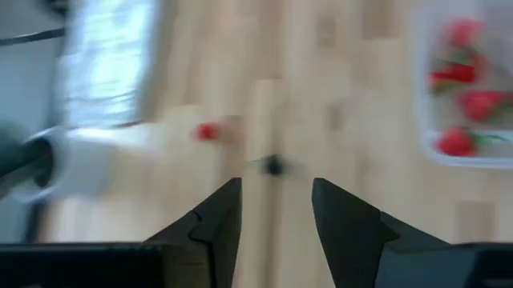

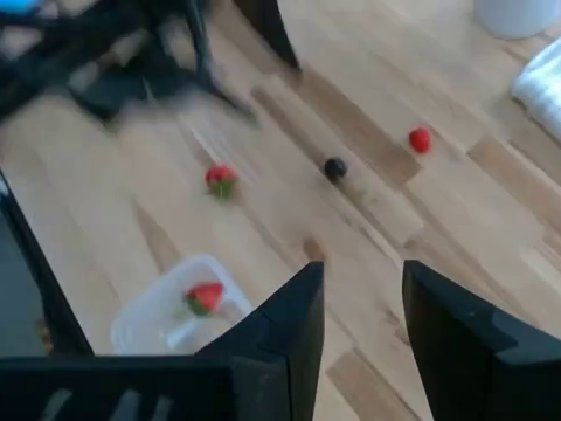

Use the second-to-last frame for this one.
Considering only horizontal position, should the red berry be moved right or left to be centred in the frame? left
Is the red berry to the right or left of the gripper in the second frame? right
